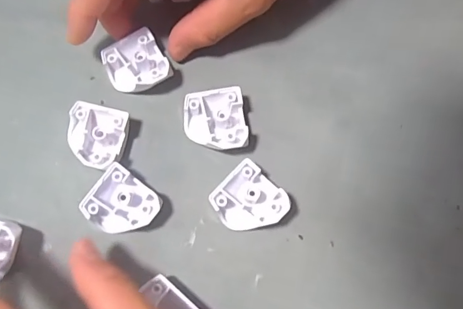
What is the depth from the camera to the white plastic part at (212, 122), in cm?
22.3
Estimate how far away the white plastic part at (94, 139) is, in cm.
22.0
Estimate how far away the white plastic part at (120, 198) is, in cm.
21.3
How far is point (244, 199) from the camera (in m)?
0.20
